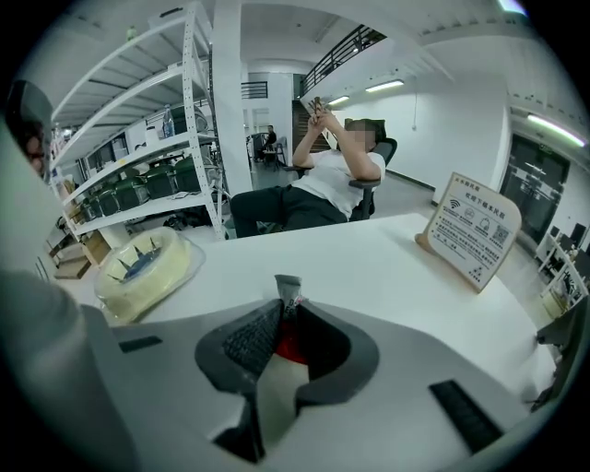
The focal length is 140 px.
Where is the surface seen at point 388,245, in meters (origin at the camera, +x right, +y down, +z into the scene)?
(0.145, 0.021, 0.189)

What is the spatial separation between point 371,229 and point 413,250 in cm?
7.8

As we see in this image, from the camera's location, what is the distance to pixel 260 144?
14.659 feet

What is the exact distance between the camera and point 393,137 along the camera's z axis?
283.2 cm

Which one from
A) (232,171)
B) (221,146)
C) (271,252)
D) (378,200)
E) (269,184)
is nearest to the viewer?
(271,252)

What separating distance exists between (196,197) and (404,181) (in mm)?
4295

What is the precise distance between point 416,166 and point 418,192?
70.2 cm

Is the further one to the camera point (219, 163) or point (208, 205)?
point (219, 163)

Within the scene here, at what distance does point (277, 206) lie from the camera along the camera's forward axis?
813 millimetres

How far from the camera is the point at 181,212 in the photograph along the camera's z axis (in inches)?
49.26

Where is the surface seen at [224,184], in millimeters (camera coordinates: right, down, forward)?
(-696, -471, 1267)

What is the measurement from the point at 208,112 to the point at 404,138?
6.486 metres

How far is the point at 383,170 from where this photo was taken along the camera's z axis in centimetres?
65.5

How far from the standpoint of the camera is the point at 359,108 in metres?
3.474

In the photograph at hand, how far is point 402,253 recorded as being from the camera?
6.78 inches

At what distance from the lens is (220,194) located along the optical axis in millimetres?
1114

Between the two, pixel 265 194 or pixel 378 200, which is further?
pixel 378 200
